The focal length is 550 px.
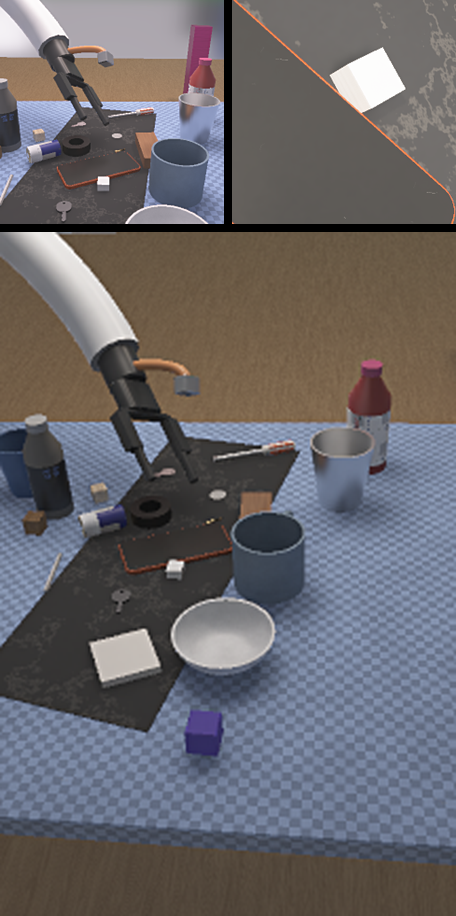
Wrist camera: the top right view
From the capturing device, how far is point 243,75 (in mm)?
194

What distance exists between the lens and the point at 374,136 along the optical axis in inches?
8.72

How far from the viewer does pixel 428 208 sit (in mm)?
227

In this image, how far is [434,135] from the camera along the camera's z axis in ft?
0.830
